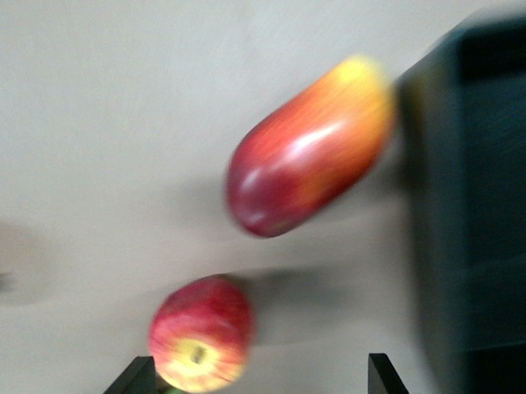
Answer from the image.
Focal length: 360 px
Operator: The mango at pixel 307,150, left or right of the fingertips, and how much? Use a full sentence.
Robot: Centering the tool tip on the mango at pixel 307,150 calls for a sideways translation of 2.1 cm to the right.
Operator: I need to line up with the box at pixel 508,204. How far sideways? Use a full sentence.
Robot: The lateral offset of the box at pixel 508,204 from the gripper fingertips is 16.8 cm to the right.
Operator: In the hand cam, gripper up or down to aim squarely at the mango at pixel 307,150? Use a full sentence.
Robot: In the wrist camera image, pointing straight at the mango at pixel 307,150 requires the gripper to move up.
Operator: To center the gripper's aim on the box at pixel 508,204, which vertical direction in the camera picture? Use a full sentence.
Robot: Seen from the hand camera, aiming at the box at pixel 508,204 calls for a shift up.
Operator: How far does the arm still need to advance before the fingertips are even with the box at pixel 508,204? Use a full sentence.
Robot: Looking down the gripper's axis, the fingertips are behind the box at pixel 508,204 by 9.7 cm.
